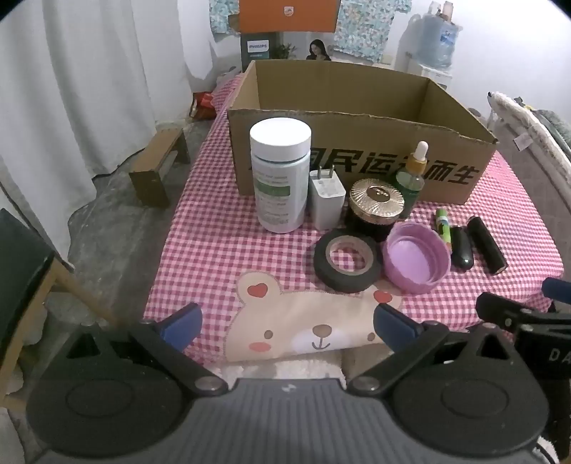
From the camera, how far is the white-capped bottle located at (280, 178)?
8.9 inches
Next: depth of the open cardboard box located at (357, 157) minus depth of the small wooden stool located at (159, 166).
-22.9 inches
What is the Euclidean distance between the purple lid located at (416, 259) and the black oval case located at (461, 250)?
2.4 inches
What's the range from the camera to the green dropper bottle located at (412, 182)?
10.1 inches
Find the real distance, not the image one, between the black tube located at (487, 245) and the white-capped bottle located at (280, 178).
10.2 inches
